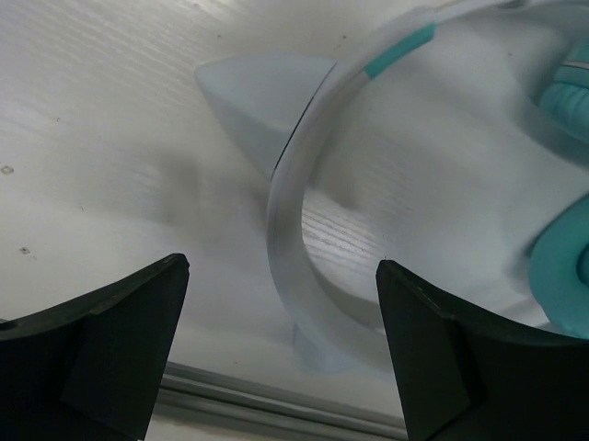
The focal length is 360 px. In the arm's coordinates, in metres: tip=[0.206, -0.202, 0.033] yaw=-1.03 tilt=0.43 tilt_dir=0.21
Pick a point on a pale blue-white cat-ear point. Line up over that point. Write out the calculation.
Pale blue-white cat-ear point: at (259, 96)
Going straight down, the gripper lands at: (274, 236)
Offset right in the picture ~ -0.005 m
Offset up in the picture ~ 0.063 m
Picture right, in the arm's axes = (cos(yaw), sin(yaw)) = (cos(-1.03), sin(-1.03)) = (0.515, -0.857)
Picture up, in the arm's axes = (-sin(yaw), cos(yaw)) = (0.857, 0.515)
Move = offset right * picture right + offset up * picture up = -0.005 * (0.515, -0.857) + 0.063 * (0.857, 0.515) = (0.051, 0.037) m
Goal = tip + move = (0.206, -0.202) + (0.051, 0.037) = (0.257, -0.165) m
Distance to move = sqrt(0.051**2 + 0.037**2) = 0.063 m
Lined up before moving (within 0.02 m)? 0.063 >= 0.02, so no
